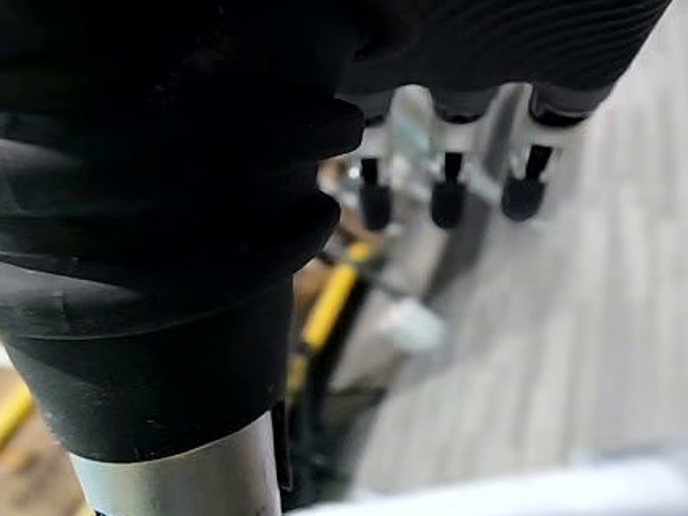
How far does the camera sit from the point at <643, 401>?
[a] 72.4 cm
[b] 349.4 cm
[c] 159.0 cm
[a]
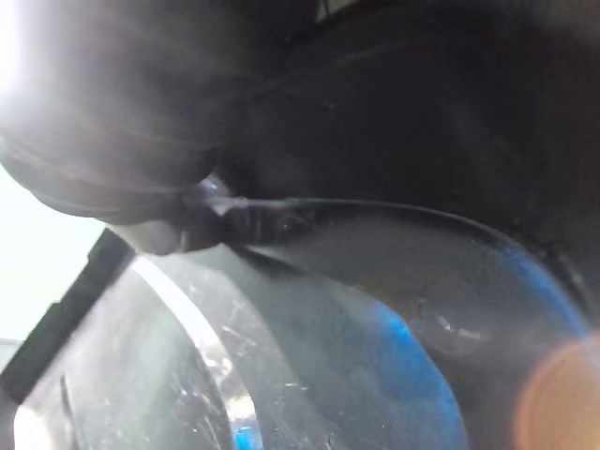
How far does the camera sit from the point at <565, 46>?
[a] 2.1 cm
[b] 1.3 cm
[c] 3.3 cm
[d] 5.3 cm
[d]
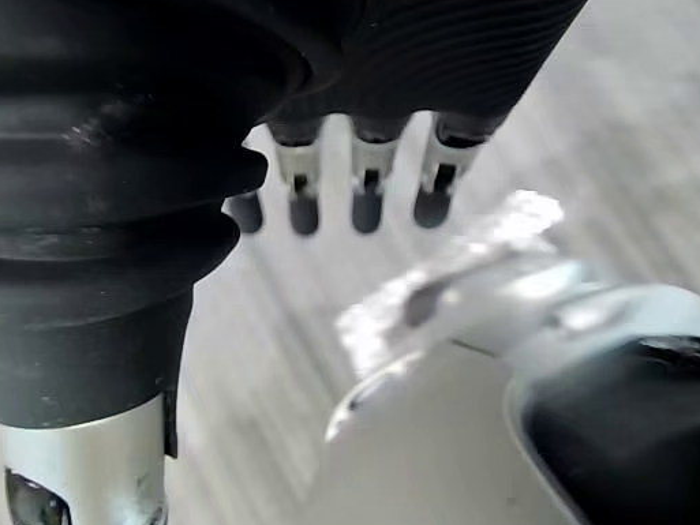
How far does the camera sit from the point at <303, 349>?
[a] 15.1 cm
[b] 61.3 cm
[c] 123.7 cm
[d] 30.4 cm
[b]
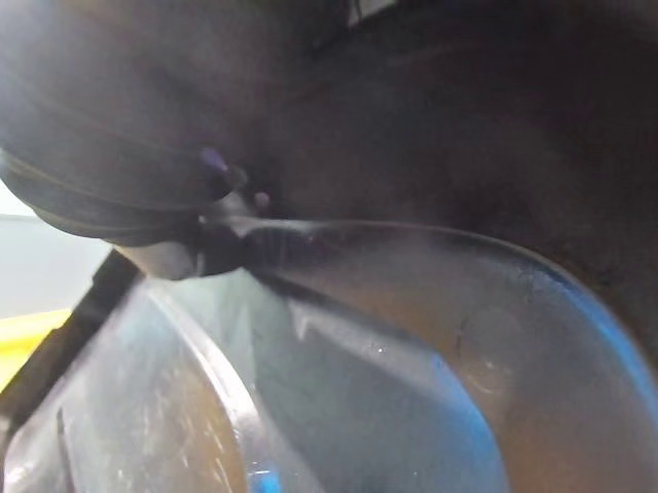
How far does the camera sit from the point at <610, 201>?
[a] 6.0 cm
[b] 3.9 cm
[a]
